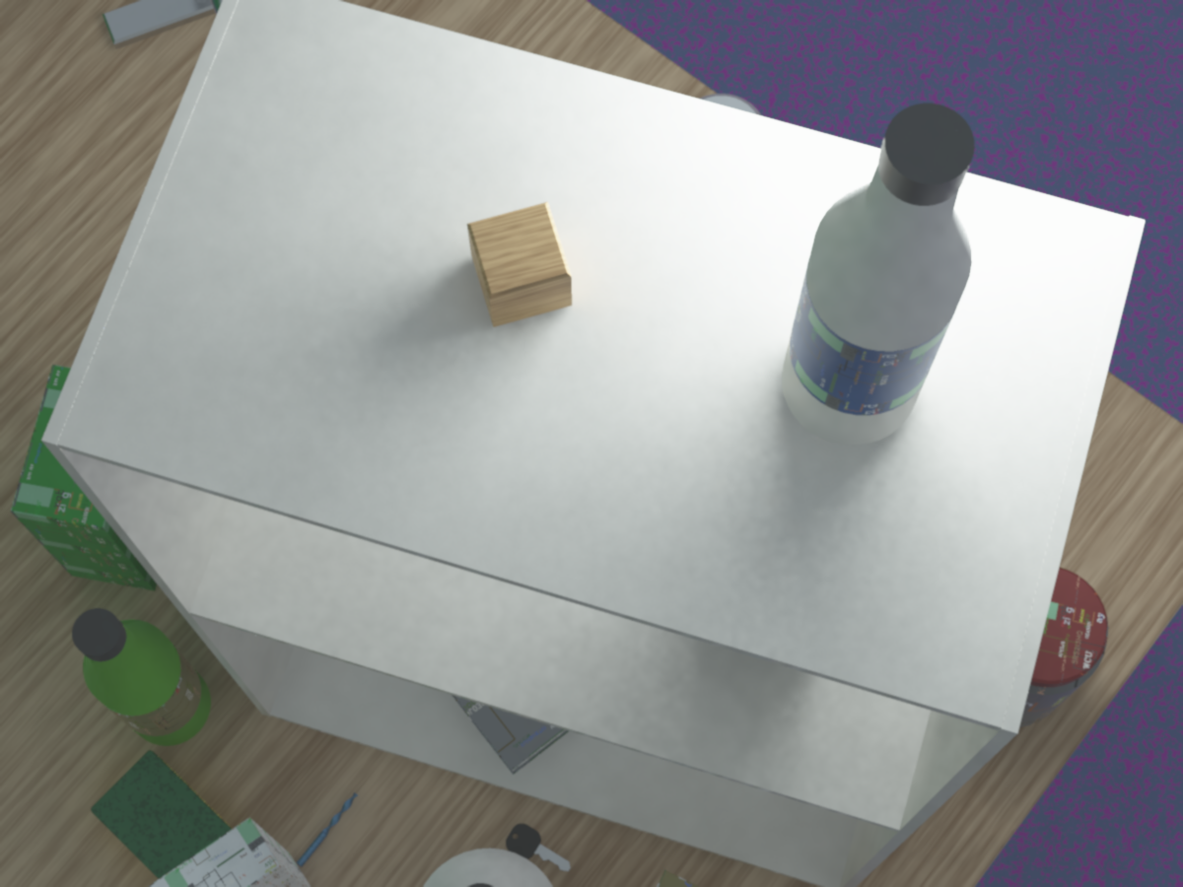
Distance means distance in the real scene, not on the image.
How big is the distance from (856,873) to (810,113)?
1303 mm

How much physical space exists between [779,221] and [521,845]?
0.668 meters

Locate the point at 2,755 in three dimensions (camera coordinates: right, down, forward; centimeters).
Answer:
(-42.1, 22.3, 149.4)

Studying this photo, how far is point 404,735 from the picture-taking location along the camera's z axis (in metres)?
1.491

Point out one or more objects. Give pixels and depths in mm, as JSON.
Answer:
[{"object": "bottle", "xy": [882, 284], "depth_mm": 757}, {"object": "cube", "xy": [521, 264], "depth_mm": 893}]

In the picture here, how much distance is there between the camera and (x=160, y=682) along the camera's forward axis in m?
1.362

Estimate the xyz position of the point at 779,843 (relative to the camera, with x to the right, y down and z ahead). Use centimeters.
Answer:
(13.2, 28.0, 146.6)

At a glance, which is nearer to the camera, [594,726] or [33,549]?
[594,726]

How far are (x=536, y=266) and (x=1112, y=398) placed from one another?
2.627 feet

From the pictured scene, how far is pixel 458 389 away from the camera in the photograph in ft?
3.000

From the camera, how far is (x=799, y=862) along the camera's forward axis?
57.56 inches

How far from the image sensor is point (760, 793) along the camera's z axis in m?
1.477

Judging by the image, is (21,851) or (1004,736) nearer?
(1004,736)

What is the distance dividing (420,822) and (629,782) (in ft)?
0.493

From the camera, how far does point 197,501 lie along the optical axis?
1.151 m

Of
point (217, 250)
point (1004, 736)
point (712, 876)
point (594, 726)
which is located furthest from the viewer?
point (712, 876)

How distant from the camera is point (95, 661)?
130.4 centimetres

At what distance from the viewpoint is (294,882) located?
1.372m
